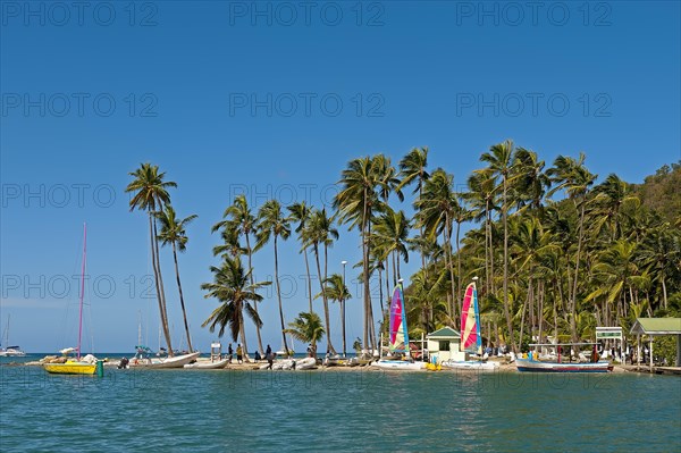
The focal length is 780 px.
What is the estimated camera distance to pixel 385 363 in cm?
7444

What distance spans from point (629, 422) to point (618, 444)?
6.00 meters

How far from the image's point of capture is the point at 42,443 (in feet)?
93.3

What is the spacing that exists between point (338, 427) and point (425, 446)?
5.99 m

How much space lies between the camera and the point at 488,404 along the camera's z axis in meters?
40.6

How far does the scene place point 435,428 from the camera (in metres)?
31.4

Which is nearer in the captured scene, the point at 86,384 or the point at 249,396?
the point at 249,396

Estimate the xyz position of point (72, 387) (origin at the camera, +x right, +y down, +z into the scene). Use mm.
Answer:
(-20771, 12471, 60219)

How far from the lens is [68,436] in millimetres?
30188

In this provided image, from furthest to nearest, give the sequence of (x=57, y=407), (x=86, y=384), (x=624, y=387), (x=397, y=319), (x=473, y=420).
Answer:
1. (x=397, y=319)
2. (x=86, y=384)
3. (x=624, y=387)
4. (x=57, y=407)
5. (x=473, y=420)

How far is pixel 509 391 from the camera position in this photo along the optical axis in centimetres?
4928

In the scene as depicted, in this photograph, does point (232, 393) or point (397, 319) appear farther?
point (397, 319)

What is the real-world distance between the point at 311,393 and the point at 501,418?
18606 mm

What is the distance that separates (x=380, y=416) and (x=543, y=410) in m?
8.02

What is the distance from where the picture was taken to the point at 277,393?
50781 millimetres

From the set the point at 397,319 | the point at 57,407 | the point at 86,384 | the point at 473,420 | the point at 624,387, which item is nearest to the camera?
the point at 473,420

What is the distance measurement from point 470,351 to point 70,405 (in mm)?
42796

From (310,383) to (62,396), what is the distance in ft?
62.6

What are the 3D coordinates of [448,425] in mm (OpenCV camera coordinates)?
(4496, 8239, 32281)

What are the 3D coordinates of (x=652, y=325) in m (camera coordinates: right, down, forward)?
(25.87, 8.20, 64.62)

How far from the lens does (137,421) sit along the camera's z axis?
34.9m

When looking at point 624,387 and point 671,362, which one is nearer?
point 624,387

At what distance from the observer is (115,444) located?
2778cm
